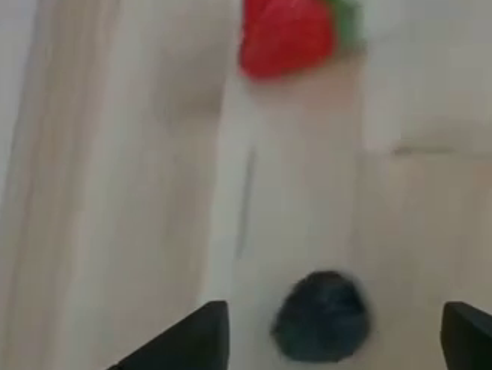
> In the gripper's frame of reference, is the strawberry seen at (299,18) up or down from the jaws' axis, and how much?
up: 6.6 centimeters
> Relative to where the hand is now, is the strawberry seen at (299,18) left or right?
left
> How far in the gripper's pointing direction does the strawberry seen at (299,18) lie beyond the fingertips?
about 5.8 centimeters
